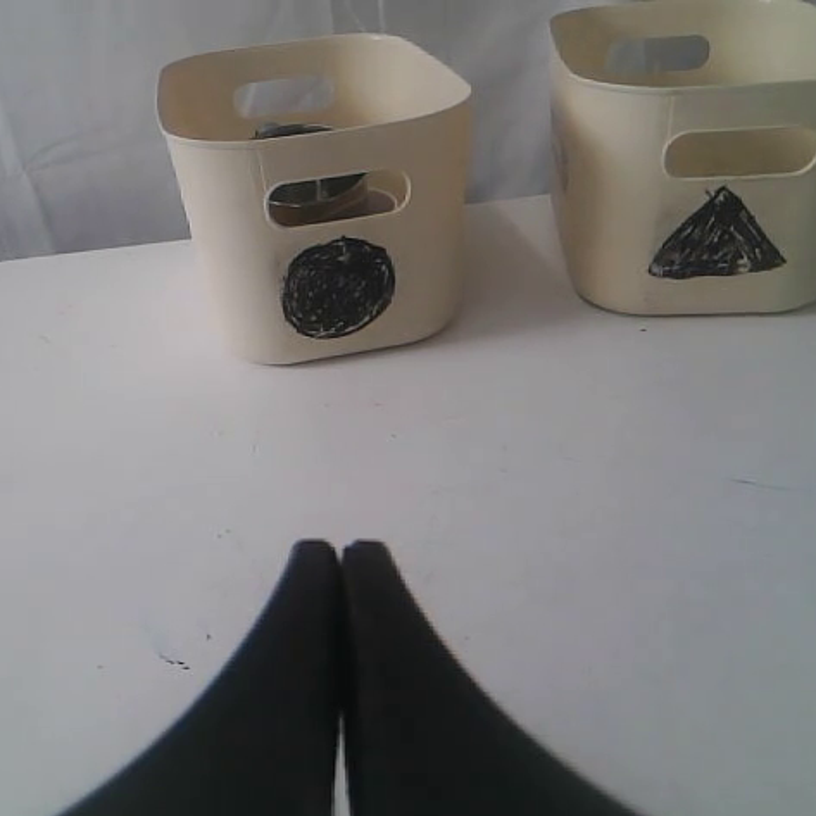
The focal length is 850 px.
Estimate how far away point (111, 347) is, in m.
0.57
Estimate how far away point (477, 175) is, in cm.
77.6
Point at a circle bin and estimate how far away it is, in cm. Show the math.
Location: (314, 283)
Endpoints: (188, 216), (465, 178)
Span in pixels = √((465 - 188)² + (216 - 178)²) = 280 px
Physical span ≈ 15.8 cm
Depth = focal length · physical span / span in pixels = 850 · 15.8 / 280 = 48.0 cm
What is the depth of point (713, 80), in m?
0.64
